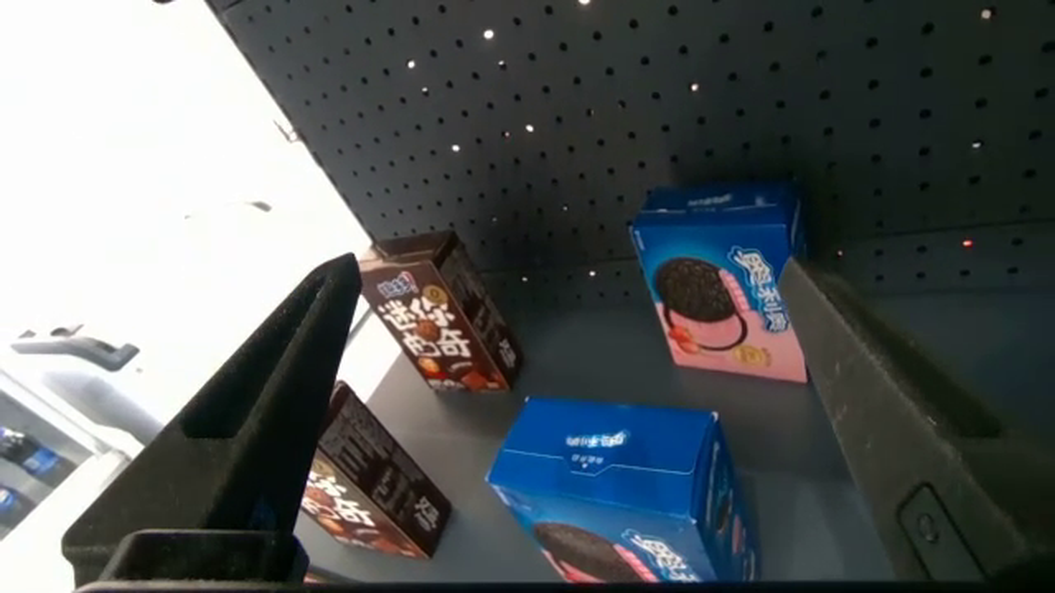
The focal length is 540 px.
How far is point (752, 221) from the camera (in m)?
0.308
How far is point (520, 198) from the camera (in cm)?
46.5
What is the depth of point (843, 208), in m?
0.374
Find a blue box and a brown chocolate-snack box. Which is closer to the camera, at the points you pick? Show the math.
Blue box: at (614, 478), depth ≈ 22.1 cm
Brown chocolate-snack box: at (431, 302), depth ≈ 43.9 cm
Compare the depths: 22.1 < 43.9
Closer to the camera: blue box
